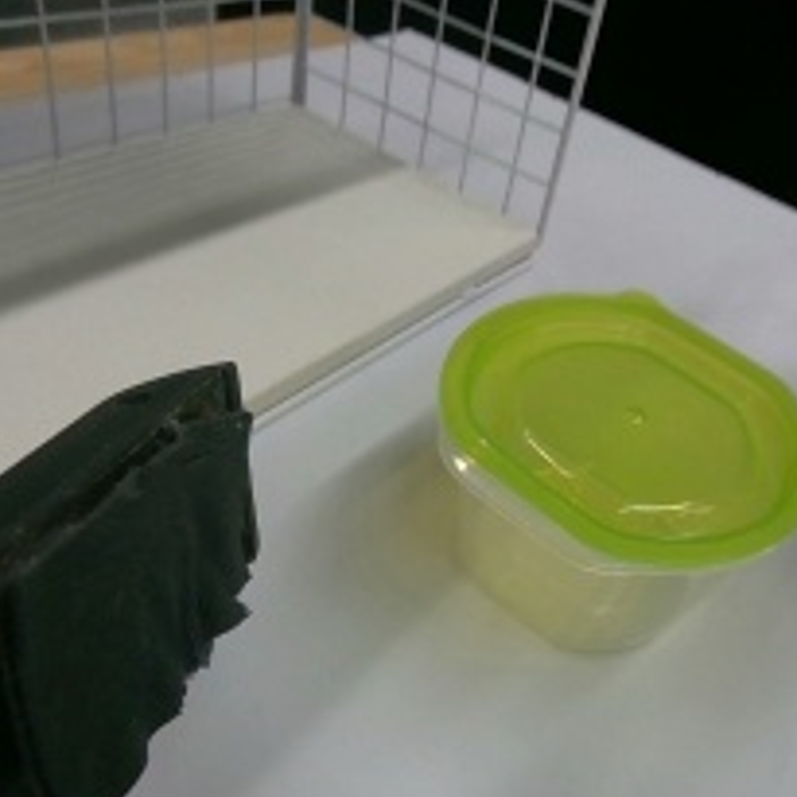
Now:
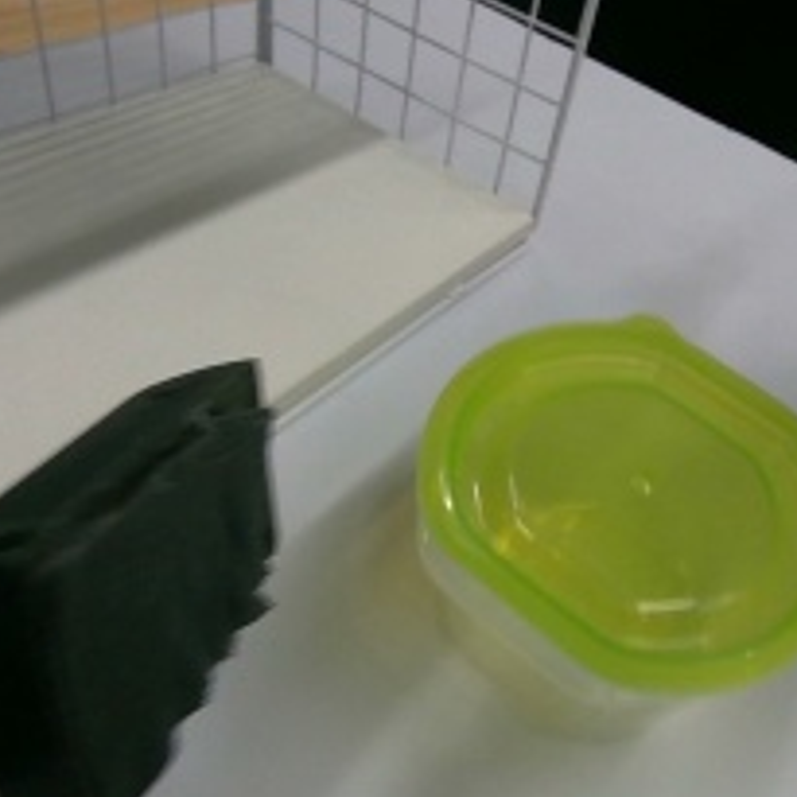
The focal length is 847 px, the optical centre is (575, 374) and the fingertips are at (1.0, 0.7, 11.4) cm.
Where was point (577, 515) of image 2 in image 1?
[576, 438]
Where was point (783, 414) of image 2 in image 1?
[756, 370]
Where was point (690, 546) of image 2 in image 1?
[674, 464]
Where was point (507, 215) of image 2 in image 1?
[513, 232]
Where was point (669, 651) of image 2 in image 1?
[656, 537]
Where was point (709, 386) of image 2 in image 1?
[691, 348]
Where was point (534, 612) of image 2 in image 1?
[539, 500]
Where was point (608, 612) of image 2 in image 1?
[602, 507]
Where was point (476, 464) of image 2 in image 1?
[488, 396]
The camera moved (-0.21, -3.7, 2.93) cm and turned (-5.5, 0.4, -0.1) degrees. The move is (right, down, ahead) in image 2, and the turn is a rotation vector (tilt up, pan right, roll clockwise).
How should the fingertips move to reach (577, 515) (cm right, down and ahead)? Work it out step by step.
Same point in image 1: (576, 438)
Lens distortion: small
With the camera's turn undone = (576, 438) rotated by (5.5, -0.4, 0.1) degrees = (570, 357)
Shift in y = 357 - 515 = -158 px
Pixels from centre = 357 - 374 = -17 px
Depth = (focal length × move down - pixels from centre × move ahead) / shift = (847 × (-3.7) - (-17) × 2.93) / (-158) = (-3133.9 - (-49.81)) / (-158) = -3084.09 / (-158) = 19.5 cm
Right of the camera = (x - centre x) × depth / focal length = (577 - 575) × 19.5 / 847 = 0.0 cm
Down from the camera = (y - centre y) × depth / focal length = (515 - 374) × 19.5 / 847 = 3.2 cm
From the fingertips = (right, down, depth) - fingertips = (0.0, 3.2, 19.5) - (1.0, 0.7, 11.4) = (-1.0, 2.5, 8.1) cm
Between the fingers? no
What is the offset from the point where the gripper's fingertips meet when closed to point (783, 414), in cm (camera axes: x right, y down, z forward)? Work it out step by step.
Same point in image 1: (756, 370)
Lens distortion: small
With the camera's turn undone = (756, 370) rotated by (5.5, -0.4, 0.1) degrees = (751, 289)
Shift in y = 289 - 414 = -125 px
Pixels from centre = 289 - 374 = -85 px
Depth = (focal length × move down - pixels from centre × move ahead) / shift = (847 × (-3.7) - (-85) × 2.93) / (-125) = (-3133.9 - (-249.05)) / (-125) = -2884.85 / (-125) = 23.1 cm
Right of the camera = (x - centre x) × depth / focal length = (783 - 575) × 23.1 / 847 = 5.7 cm
Down from the camera = (y - centre y) × depth / focal length = (414 - 374) × 23.1 / 847 = 1.1 cm
From the fingertips = (right, down, depth) - fingertips = (5.7, 1.1, 23.1) - (1.0, 0.7, 11.4) = (4.7, 0.4, 11.7) cm
Between the fingers? no
